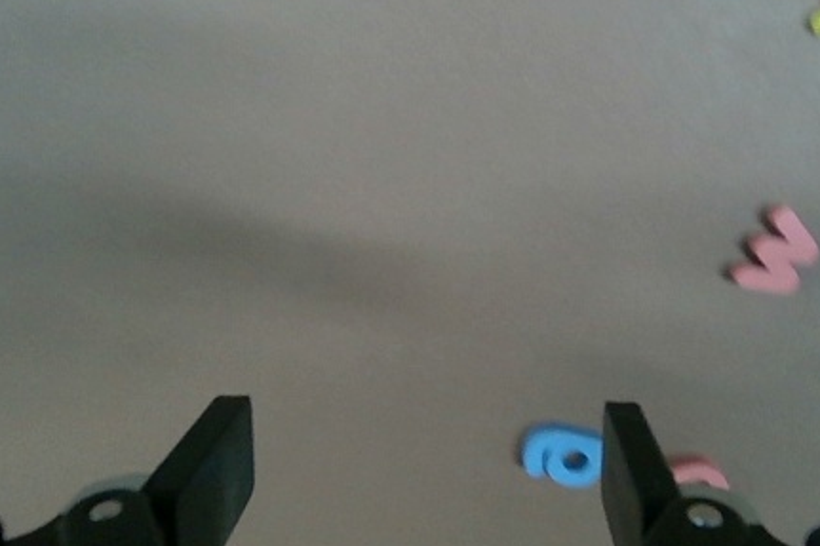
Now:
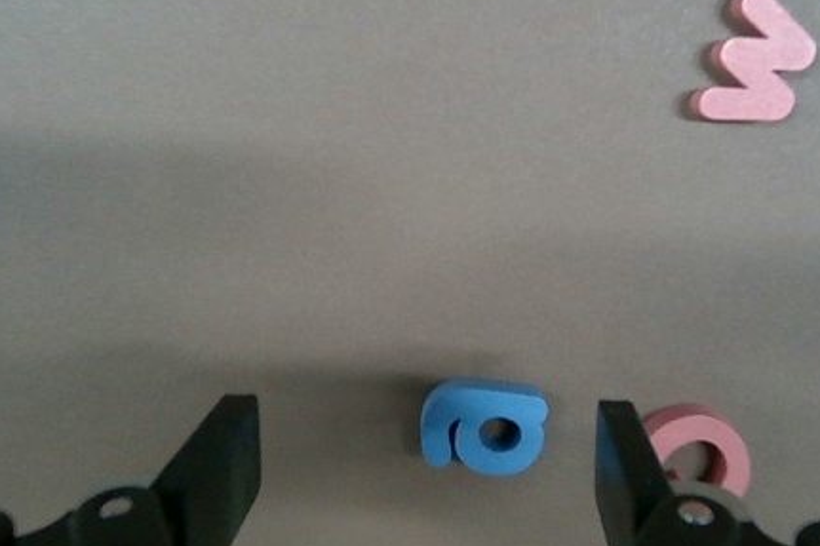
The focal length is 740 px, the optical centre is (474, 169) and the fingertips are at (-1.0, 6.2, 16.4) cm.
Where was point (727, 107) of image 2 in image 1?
[753, 278]
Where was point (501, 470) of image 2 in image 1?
[575, 485]
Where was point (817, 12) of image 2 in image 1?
out of view
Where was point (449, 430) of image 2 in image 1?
[542, 455]
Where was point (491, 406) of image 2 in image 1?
[571, 443]
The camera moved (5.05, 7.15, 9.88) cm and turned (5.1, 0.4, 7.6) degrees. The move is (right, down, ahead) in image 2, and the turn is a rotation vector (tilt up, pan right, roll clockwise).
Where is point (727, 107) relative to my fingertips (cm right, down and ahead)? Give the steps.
Match in image 1: (753, 278)
Lens distortion: small
Without the rotation = (753, 278) rotated by (-5.1, -0.4, -7.6) degrees = (768, 307)
Parallax in y = 307 - 107 = 200 px
Pixels from centre = 307 - 169 = 138 px
Depth = (focal length × move down - pixels from centre × move ahead) / parallax = (740 × 7.15 - 138 × 9.88) / 200 = (5291 - 1363.44) / 200 = 3927.56 / 200 = 19.6 cm
Right of the camera = (x - centre x) × depth / focal length = (727 - 474) × 19.6 / 740 = 6.7 cm
Down from the camera = (y - centre y) × depth / focal length = (107 - 169) × 19.6 / 740 = -1.6 cm
From the fingertips = (right, down, depth) - fingertips = (6.7, -1.6, 19.6) - (-1.0, 6.2, 16.4) = (7.7, -7.8, 3.2) cm
Is that point where the fingertips would close? no
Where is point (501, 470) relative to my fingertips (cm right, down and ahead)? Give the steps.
Match in image 1: (575, 485)
Lens distortion: small
Without the rotation = (575, 485) rotated by (-5.1, -0.4, -7.6) degrees = (621, 549)
Parallax in x = 621 - 501 = 120 px
Pixels from centre = 621 - 474 = 147 px
Depth = (focal length × move right - pixels from centre × move ahead) / parallax = (740 × 5.05 - 147 × 9.88) / 120 = (3737 - 1452.36) / 120 = 2284.64 / 120 = 19.0 cm
Right of the camera = (x - centre x) × depth / focal length = (501 - 474) × 19.0 / 740 = 0.7 cm
Down from the camera = (y - centre y) × depth / focal length = (470 - 169) × 19.0 / 740 = 7.7 cm
From the fingertips = (right, down, depth) - fingertips = (0.7, 7.7, 19.0) - (-1.0, 6.2, 16.4) = (1.7, 1.5, 2.6) cm
Is that point where the fingertips would close? no
